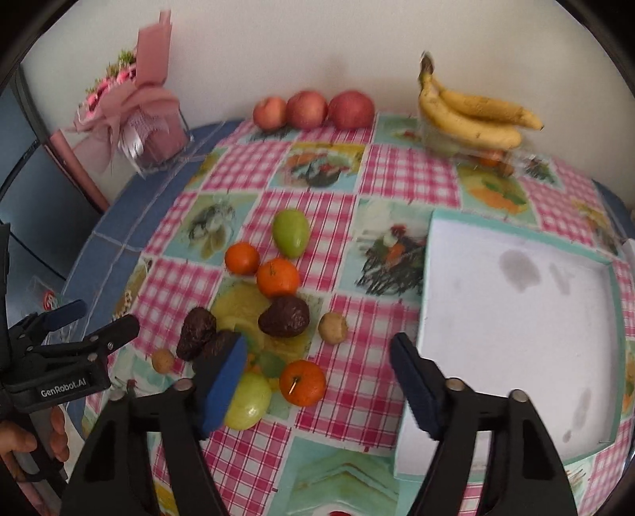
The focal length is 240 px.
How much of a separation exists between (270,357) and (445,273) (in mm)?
177

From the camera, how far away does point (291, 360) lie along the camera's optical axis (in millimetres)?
197

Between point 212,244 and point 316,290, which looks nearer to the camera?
point 316,290

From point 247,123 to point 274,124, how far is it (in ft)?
0.355

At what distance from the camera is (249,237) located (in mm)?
273

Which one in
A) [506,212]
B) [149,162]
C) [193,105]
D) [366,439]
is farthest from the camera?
[193,105]

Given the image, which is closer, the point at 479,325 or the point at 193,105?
the point at 479,325

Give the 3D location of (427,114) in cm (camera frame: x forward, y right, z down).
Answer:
(24.2, 14.4, -20.6)

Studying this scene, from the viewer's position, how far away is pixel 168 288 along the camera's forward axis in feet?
0.847

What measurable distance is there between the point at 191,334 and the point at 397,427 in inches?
7.50

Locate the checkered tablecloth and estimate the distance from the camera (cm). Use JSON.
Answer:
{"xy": [409, 175], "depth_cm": 27.4}

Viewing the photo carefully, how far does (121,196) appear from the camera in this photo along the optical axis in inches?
16.83

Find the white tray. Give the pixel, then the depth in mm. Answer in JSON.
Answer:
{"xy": [516, 318], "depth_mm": 169}

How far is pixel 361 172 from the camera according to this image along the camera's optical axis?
29.1 cm

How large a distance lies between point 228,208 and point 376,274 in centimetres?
21.4

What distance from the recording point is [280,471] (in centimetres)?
14.7

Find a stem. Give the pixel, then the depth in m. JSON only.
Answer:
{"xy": [294, 384], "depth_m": 0.160}

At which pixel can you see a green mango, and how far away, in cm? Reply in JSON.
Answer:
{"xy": [291, 233], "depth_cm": 22.7}

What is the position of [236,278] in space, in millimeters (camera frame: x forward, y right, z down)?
(247, -84, 5)

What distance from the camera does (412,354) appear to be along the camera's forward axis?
8.9 centimetres

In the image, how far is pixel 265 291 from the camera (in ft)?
0.680

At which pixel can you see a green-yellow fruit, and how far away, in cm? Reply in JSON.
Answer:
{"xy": [248, 401], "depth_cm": 15.4}
